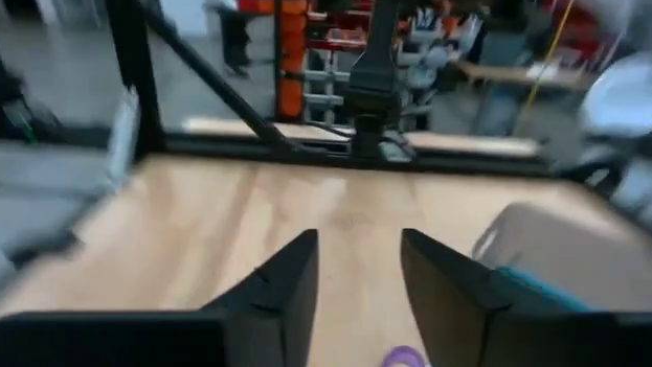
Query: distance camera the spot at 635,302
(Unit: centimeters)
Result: 31.1 centimeters
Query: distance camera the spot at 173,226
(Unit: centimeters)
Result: 40.2 centimeters
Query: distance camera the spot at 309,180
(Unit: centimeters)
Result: 54.2 centimeters
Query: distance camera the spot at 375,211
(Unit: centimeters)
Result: 48.5 centimeters
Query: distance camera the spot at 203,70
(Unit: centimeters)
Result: 49.8 centimeters
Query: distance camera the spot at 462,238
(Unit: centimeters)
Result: 45.1 centimeters
